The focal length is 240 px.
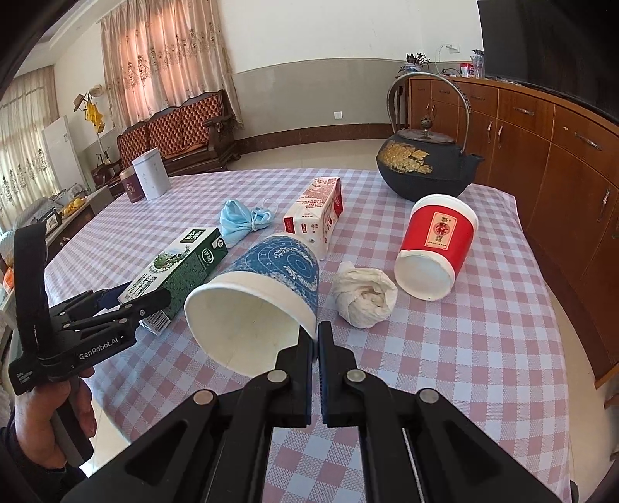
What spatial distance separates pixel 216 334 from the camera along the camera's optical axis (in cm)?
13.1

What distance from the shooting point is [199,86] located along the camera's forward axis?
5.958 ft

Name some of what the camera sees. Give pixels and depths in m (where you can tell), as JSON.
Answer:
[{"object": "blue face mask", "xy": [242, 221], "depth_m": 0.295}, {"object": "sofa", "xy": [182, 128], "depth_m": 1.974}, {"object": "red paper cup", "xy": [435, 248], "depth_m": 0.165}, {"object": "wooden sideboard", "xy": [542, 147]}, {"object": "crumpled tissue", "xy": [366, 296], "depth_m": 0.173}, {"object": "black iron teapot", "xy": [422, 166], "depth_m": 0.254}]

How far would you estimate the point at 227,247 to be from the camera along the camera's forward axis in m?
0.28

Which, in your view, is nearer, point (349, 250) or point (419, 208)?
point (419, 208)

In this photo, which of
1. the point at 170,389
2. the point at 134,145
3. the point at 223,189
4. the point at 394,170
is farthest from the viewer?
the point at 134,145

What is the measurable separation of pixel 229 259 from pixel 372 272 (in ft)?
0.57

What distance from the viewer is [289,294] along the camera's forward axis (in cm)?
10.9

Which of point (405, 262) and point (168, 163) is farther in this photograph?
point (168, 163)

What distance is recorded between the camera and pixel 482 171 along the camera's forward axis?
3.342ft

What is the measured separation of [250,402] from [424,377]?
130 mm

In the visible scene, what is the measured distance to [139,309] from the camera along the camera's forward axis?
0.499ft

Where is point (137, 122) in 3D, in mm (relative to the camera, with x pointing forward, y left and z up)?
(1926, 2178, 1800)

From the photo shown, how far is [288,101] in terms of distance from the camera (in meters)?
2.06

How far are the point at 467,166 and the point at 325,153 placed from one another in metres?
2.04

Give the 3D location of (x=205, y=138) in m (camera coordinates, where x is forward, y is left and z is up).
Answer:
(2.043, 1.118, 1.346)

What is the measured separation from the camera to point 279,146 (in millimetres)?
2412

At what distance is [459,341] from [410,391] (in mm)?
58
